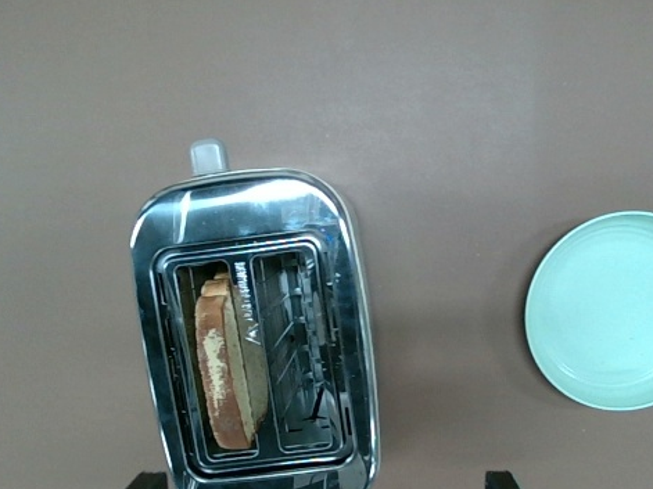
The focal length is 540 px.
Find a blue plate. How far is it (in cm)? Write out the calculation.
Position in the image: (627, 298)
Edges: (626, 212), (626, 409)
Span in pixels = 409 - 212 = 197 px
Real span ~ 19.7 cm
Distance = focal length * real span / span in pixels = 540 * 19.7 / 197 = 54.0 cm
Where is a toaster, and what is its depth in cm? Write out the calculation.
Position in the image: (272, 232)
Edges: (143, 345), (368, 313)
Span in pixels = sqrt((368 - 143)**2 + (345 - 313)**2) = 227 px
Real span ~ 15.4 cm
Distance = focal length * real span / span in pixels = 540 * 15.4 / 227 = 36.6 cm
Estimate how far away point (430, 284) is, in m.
0.540
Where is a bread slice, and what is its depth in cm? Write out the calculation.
Position in the image: (236, 399)
Edges: (216, 279), (246, 448)
Span in pixels = sqrt((246 - 216)**2 + (448 - 279)**2) = 172 px
Real span ~ 11.1 cm
Distance = focal length * real span / span in pixels = 540 * 11.1 / 172 = 34.8 cm
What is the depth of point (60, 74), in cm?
51.4
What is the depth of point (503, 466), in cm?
56.7
